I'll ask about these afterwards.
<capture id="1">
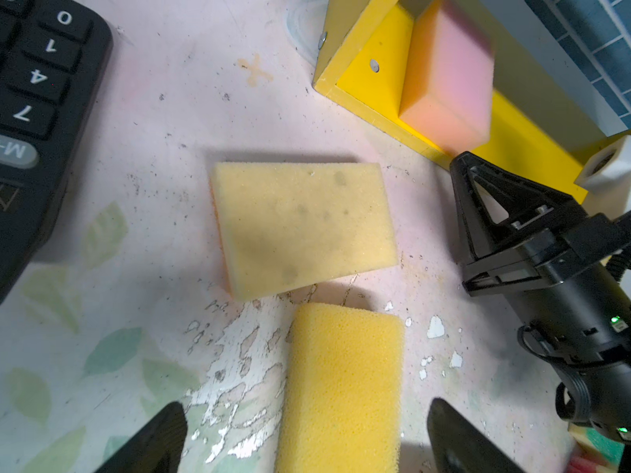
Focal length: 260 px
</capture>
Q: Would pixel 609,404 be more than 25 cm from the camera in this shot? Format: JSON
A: {"estimate": false}
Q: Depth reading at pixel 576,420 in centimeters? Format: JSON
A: {"estimate_cm": 16.1}
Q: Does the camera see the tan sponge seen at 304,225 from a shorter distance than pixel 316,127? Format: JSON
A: {"estimate": true}
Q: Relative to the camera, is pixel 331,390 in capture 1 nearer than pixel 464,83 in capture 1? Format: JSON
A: {"estimate": true}
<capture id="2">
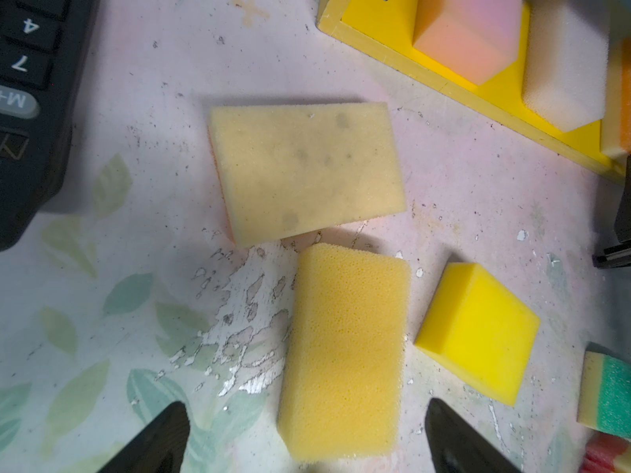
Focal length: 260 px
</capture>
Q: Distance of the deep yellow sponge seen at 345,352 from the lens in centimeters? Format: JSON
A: {"estimate_cm": 14.9}
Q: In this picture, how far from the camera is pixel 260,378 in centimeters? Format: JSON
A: {"estimate_cm": 15.5}
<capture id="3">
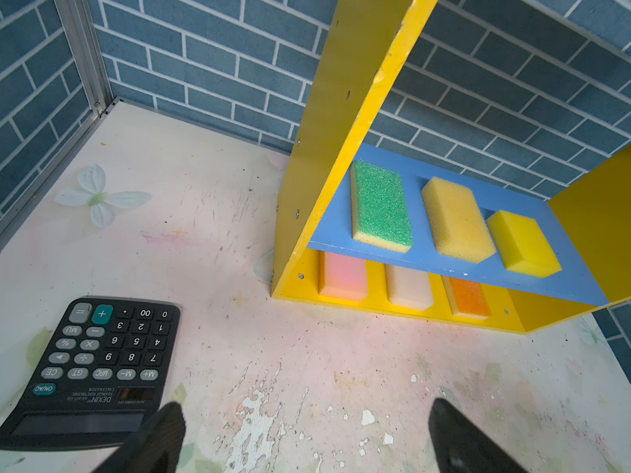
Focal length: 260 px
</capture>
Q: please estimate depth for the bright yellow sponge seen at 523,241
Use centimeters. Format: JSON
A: {"estimate_cm": 38.0}
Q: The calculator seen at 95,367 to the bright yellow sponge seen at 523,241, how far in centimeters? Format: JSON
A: {"estimate_cm": 54.3}
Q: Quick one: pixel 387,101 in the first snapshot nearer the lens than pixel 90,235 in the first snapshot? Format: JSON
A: {"estimate": false}
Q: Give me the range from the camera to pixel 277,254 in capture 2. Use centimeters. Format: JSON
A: {"estimate_cm": 16.7}
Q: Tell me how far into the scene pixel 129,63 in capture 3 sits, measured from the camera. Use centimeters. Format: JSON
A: {"estimate_cm": 49.4}
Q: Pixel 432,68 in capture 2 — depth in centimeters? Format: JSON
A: {"estimate_cm": 21.5}
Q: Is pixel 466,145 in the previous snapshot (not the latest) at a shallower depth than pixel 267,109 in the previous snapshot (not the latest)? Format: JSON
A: {"estimate": false}
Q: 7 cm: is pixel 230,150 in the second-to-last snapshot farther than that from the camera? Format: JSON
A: {"estimate": true}
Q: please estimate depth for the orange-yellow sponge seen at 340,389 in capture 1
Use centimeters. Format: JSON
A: {"estimate_cm": 14.5}
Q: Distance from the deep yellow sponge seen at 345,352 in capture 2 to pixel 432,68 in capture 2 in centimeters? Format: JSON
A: {"estimate_cm": 20.4}
